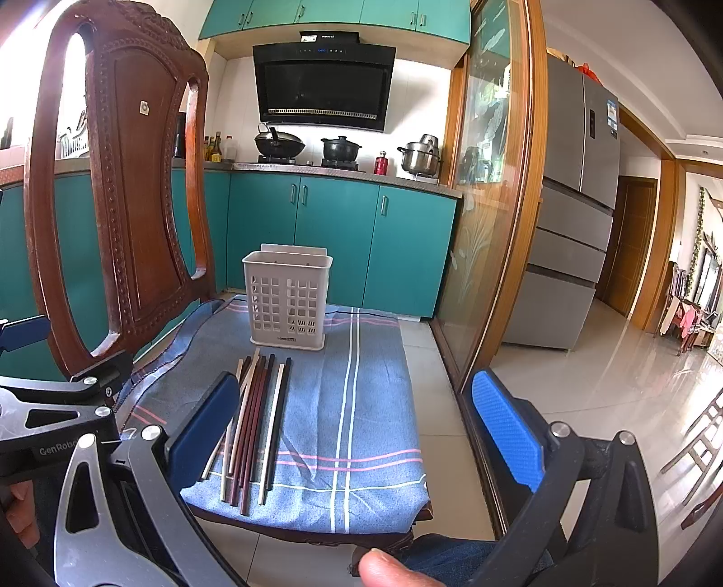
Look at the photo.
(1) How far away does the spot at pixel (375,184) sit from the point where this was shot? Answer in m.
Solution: About 1.36m.
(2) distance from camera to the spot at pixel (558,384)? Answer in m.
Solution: About 1.15m.
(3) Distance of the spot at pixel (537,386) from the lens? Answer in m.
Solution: About 1.14m.
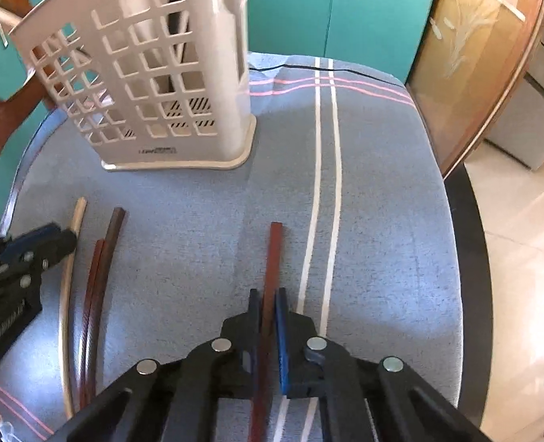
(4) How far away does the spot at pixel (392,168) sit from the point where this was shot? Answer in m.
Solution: About 0.16m.
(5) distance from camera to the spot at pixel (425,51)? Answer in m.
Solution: About 0.74m.
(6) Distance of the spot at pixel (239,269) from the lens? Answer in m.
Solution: About 0.13m.
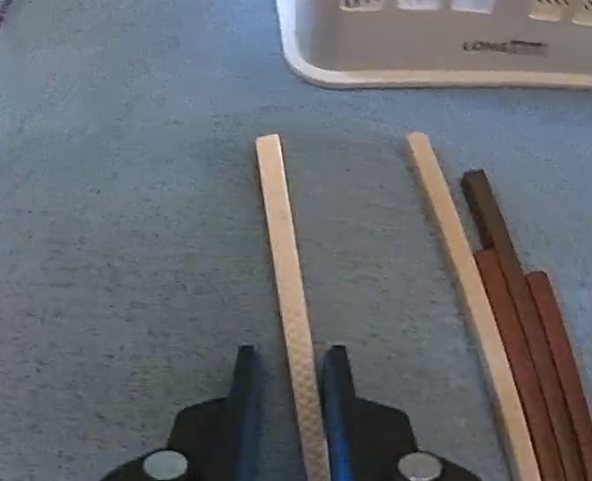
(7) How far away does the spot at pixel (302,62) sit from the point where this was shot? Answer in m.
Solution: About 0.17m.
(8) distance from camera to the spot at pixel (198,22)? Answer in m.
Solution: About 0.17m.
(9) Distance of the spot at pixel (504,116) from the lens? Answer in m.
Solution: About 0.17m.
